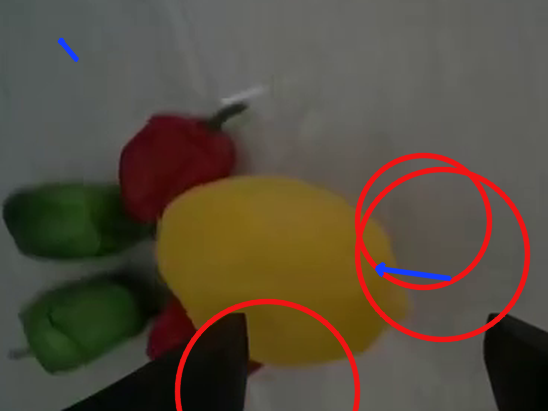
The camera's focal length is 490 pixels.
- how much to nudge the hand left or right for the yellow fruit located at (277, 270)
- Left 0.9 inches
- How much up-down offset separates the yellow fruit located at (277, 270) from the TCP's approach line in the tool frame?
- Up 0.3 inches
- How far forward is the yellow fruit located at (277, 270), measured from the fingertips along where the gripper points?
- 0.6 inches
